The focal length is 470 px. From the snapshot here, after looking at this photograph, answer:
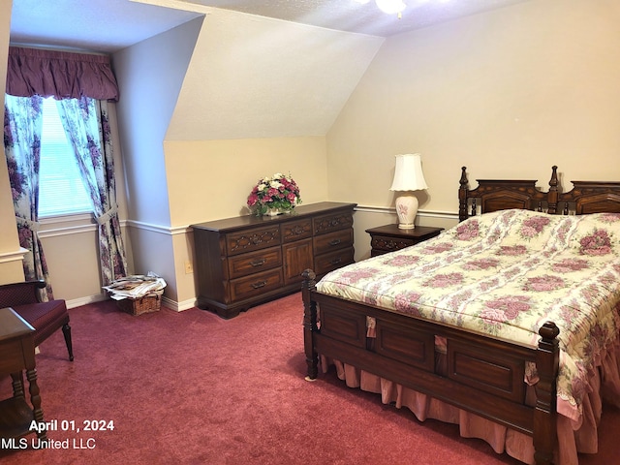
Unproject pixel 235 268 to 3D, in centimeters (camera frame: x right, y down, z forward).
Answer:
(-64, 31, 405)

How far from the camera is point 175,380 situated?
3006 mm

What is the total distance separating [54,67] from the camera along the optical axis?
4051mm

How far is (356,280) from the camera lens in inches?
108

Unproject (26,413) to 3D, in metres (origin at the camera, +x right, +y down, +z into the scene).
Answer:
(-1.45, 0.92, 2.40)

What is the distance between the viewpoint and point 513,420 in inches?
79.7

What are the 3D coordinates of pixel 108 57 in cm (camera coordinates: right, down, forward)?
(-191, -165, 444)

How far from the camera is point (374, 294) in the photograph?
8.41 ft

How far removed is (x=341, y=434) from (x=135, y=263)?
3229mm

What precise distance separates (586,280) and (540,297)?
438mm

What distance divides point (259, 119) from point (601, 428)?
3.57 m

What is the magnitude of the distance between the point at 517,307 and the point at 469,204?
7.22 feet

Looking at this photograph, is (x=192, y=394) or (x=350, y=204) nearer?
(x=192, y=394)

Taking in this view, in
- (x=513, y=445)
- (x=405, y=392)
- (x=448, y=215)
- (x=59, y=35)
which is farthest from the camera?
(x=448, y=215)

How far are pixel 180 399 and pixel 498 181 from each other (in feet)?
9.79

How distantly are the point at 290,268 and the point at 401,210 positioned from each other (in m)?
1.19

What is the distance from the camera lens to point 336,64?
14.7 ft

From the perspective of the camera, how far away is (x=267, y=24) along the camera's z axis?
11.9 ft

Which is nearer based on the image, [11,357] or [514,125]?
[11,357]

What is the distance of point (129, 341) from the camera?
3.64 metres

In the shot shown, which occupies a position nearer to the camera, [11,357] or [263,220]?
[11,357]

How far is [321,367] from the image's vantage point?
2959mm

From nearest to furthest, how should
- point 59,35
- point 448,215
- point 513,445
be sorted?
1. point 513,445
2. point 59,35
3. point 448,215
